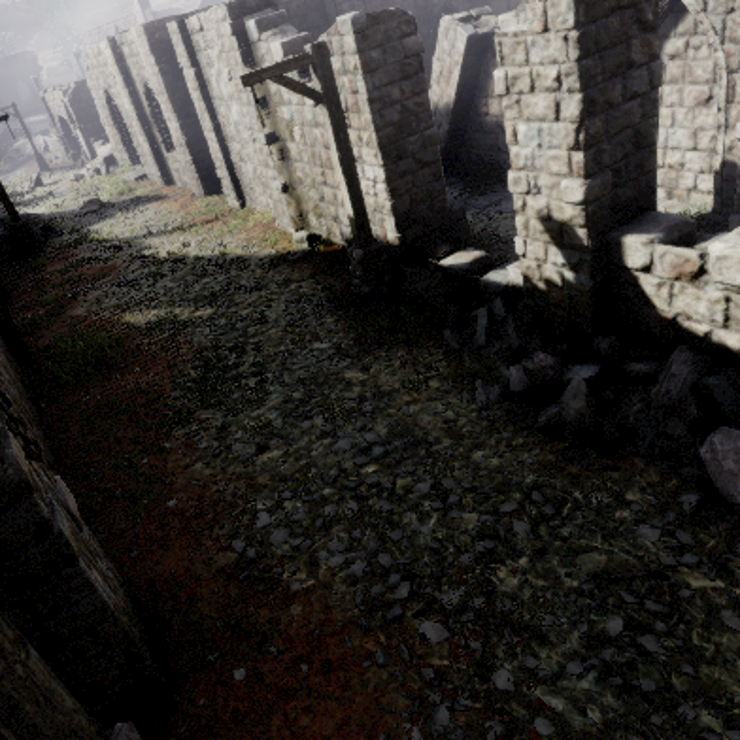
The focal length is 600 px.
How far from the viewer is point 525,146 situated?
309 inches

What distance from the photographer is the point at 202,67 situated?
1755 cm

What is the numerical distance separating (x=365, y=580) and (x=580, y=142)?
549cm

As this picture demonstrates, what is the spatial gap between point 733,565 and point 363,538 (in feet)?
11.5

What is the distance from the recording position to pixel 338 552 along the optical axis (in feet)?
22.4

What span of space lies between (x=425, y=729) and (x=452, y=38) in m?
15.0

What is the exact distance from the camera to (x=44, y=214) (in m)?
26.6

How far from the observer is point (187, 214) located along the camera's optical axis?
69.9 ft

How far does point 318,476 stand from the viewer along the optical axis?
795 cm

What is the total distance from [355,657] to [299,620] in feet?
2.42

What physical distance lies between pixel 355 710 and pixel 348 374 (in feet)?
17.6

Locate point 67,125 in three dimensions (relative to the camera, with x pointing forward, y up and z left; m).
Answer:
(40.18, 17.42, 21.60)

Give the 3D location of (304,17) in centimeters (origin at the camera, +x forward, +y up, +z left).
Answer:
(1902, 1162, 218)

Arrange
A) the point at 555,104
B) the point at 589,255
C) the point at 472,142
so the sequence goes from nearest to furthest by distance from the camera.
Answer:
the point at 555,104, the point at 589,255, the point at 472,142

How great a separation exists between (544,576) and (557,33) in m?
5.74

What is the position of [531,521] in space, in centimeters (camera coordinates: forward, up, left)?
(672, -159, -168)

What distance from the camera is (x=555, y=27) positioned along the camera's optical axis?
21.7 feet

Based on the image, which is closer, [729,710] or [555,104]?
[729,710]

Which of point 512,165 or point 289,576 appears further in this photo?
point 512,165

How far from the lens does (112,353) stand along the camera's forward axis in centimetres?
1159

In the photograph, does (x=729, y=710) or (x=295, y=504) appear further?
(x=295, y=504)

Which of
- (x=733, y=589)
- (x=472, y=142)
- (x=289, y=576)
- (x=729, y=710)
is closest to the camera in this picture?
(x=729, y=710)

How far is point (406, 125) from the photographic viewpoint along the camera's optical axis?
1100 centimetres
